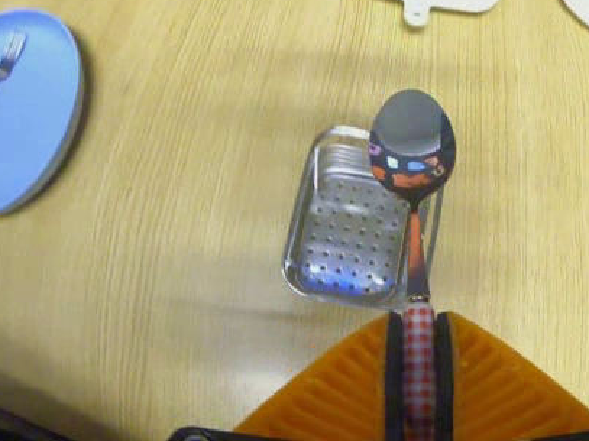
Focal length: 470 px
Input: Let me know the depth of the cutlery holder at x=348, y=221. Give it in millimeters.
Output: 326 millimeters
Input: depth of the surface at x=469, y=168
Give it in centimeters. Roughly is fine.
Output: 34 centimeters
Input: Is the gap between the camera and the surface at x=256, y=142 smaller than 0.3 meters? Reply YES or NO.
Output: NO
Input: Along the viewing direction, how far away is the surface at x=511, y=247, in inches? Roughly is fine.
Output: 13 inches
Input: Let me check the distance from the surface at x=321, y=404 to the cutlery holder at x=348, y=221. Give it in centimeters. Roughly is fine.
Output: 23 centimeters
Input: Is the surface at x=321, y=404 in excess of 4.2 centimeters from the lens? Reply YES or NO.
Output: YES
